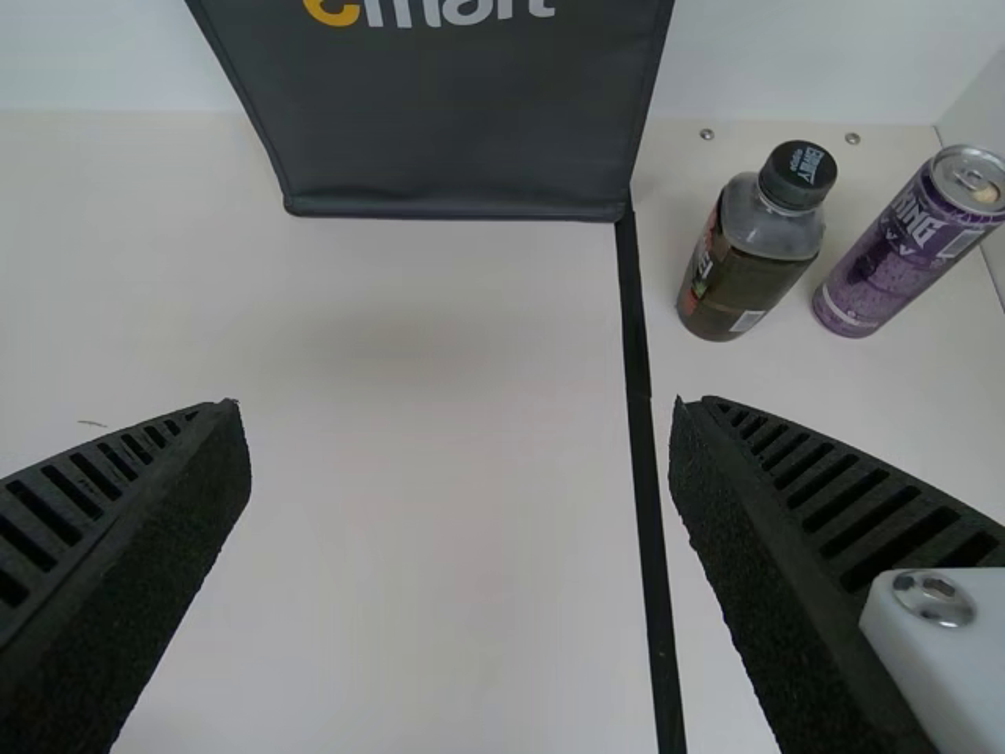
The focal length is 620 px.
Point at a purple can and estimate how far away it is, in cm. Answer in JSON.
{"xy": [950, 204], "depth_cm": 36.7}
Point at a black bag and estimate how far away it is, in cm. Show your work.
Position in the image: (393, 109)
Opposite edges: (247, 110), (646, 110)
Span in pixels = 646 - 247 = 399 px
Real span ≈ 29.3 cm
Depth = focal length × real span / span in pixels = 620 × 29.3 / 399 = 45.5 cm
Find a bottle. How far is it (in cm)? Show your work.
Position in the image: (762, 236)
Opposite edges: (708, 218), (808, 264)
Span in pixels = √((808 - 708)² + (264 - 218)²) = 110 px
Real span ≈ 6.9 cm
Depth = focal length × real span / span in pixels = 620 × 6.9 / 110 = 38.9 cm
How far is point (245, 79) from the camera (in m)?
0.43
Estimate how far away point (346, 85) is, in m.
0.43
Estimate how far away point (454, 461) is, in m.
0.45
